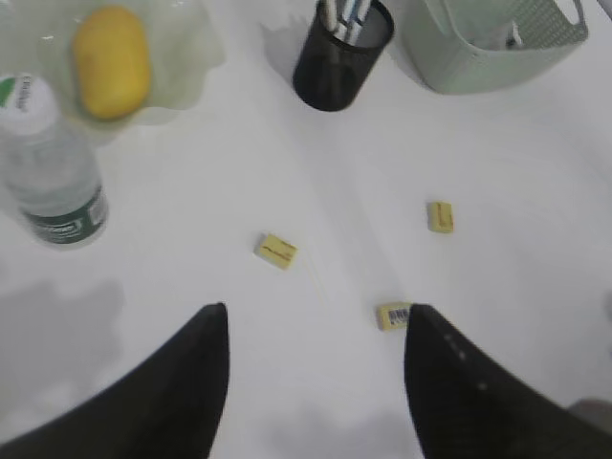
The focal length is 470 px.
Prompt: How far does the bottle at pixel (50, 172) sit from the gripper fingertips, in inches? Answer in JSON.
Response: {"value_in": 9.7}

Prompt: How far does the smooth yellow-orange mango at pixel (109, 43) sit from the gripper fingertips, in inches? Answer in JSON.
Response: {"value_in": 15.5}

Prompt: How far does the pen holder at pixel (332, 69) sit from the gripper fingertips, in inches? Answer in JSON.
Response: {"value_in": 15.5}

